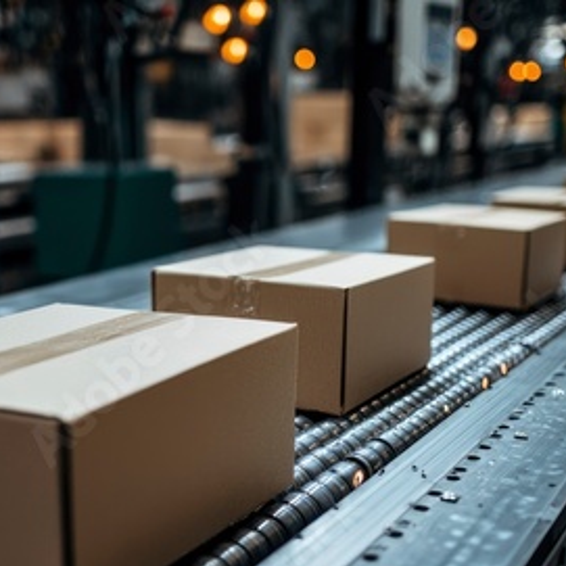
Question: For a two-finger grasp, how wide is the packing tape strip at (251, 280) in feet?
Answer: 0.2

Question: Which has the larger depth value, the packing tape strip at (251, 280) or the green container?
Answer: green container

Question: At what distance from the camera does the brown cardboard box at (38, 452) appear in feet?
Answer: 4.2

